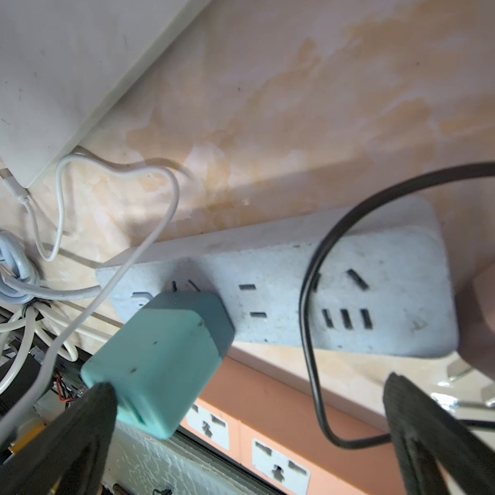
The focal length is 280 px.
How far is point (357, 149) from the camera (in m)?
0.10
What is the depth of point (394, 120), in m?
0.09
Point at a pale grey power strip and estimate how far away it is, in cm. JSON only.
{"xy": [383, 298], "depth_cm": 8.8}
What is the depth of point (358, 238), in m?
0.08
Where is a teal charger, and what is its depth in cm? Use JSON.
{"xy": [160, 359], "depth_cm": 9.6}
